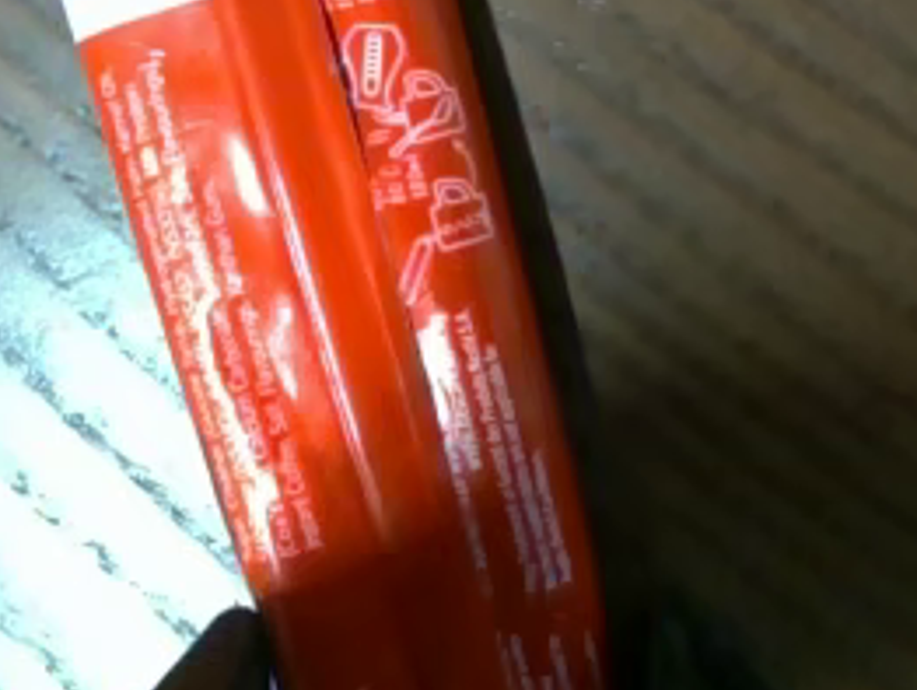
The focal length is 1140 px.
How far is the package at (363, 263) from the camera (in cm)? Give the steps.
Real size ≈ 2.7 cm
Edge pixels: (166, 326), (507, 218)
Apparent size = sqrt((507 - 166)^2 + (326 - 218)^2) = 358 px
Depth = focal length * real size / apparent size = 1140 * 2.7 / 358 = 8.6 cm
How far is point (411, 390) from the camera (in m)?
0.085
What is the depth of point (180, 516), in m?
0.101
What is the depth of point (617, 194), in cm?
9.1
